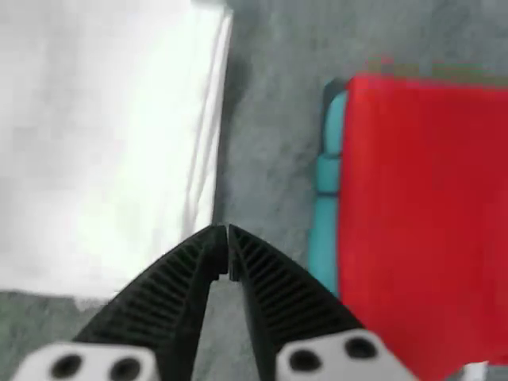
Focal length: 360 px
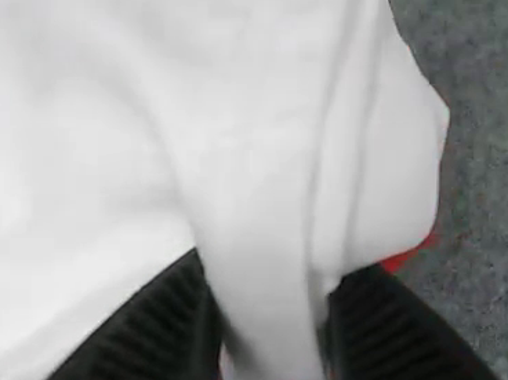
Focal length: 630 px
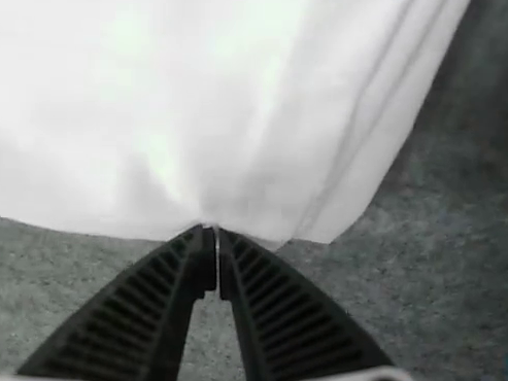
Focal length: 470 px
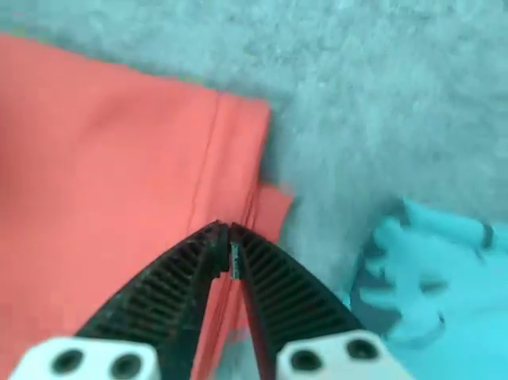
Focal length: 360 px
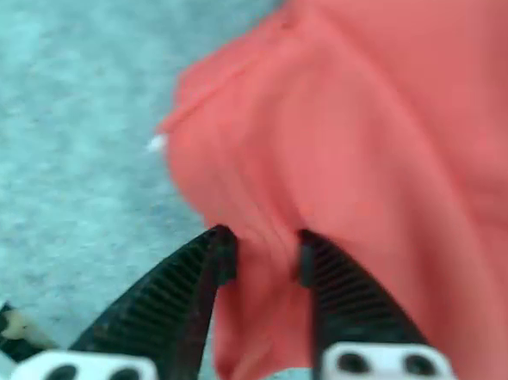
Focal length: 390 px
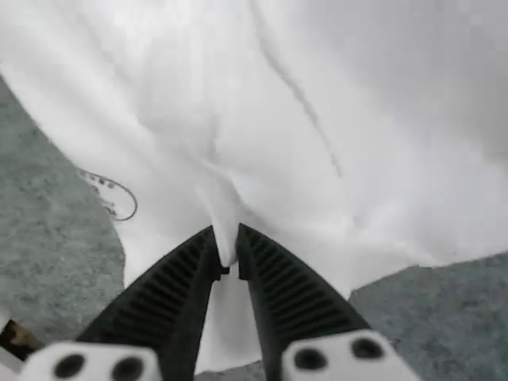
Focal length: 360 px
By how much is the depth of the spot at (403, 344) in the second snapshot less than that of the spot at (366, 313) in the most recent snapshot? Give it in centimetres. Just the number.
5.6
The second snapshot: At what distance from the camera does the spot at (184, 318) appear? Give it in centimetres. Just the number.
10.6
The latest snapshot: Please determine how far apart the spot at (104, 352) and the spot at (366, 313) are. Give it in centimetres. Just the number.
11.3
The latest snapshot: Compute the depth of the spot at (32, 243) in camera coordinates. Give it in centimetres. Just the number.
14.8
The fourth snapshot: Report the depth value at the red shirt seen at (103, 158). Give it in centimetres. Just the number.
13.5
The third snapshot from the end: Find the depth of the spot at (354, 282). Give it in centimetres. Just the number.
15.0
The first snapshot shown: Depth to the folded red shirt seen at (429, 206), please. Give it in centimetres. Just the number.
17.3
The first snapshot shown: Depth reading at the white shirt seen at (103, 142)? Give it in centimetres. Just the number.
18.6
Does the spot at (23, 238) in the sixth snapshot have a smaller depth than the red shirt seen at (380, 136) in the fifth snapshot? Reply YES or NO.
NO
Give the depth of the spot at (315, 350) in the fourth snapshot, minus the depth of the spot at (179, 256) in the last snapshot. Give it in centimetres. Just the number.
-3.6
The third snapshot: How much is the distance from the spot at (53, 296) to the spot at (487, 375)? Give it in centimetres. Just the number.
16.6
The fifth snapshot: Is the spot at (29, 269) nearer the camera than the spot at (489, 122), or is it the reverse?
spot at (489, 122)
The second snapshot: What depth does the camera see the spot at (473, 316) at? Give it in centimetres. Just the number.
26.9
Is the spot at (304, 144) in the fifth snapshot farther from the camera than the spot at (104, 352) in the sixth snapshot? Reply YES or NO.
YES
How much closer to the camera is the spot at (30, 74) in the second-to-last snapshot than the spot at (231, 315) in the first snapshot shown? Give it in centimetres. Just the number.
11.0
